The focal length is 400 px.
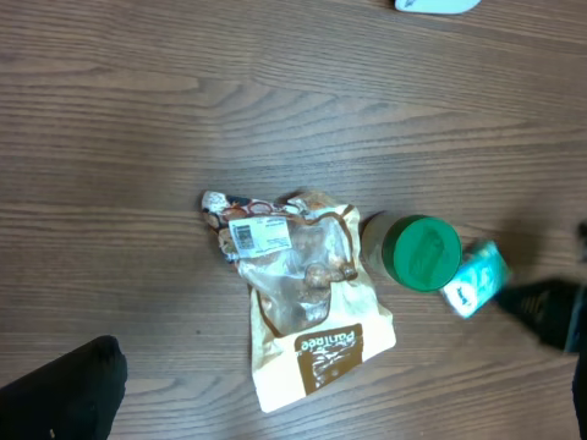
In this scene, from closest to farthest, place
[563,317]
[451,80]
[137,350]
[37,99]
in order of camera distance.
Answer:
1. [563,317]
2. [37,99]
3. [137,350]
4. [451,80]

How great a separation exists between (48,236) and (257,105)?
21.9 centimetres

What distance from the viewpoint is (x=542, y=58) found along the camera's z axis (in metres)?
0.427

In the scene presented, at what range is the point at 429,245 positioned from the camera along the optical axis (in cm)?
33.4

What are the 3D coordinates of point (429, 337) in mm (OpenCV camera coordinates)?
(153, 132, 433)

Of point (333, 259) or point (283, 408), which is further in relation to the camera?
point (283, 408)

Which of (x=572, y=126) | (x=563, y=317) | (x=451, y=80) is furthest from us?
(x=572, y=126)

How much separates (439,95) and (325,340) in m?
0.279

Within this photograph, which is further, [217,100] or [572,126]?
[572,126]

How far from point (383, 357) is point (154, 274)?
0.251m

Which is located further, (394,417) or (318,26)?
(394,417)

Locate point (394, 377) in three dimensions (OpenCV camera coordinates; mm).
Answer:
(112, 174, 430)

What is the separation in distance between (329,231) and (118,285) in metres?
0.200

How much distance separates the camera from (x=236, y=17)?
1.223 ft

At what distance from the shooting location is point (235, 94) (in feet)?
1.242

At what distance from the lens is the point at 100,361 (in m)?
0.095

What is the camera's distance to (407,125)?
0.408 metres

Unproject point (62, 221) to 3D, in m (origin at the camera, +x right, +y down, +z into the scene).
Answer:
(-0.202, 0.002, 0.365)

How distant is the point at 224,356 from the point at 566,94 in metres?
0.480

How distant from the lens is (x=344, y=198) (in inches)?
15.90

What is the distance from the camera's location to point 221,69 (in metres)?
0.375

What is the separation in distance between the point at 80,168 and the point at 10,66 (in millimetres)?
96

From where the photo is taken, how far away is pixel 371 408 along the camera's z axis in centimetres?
42.9
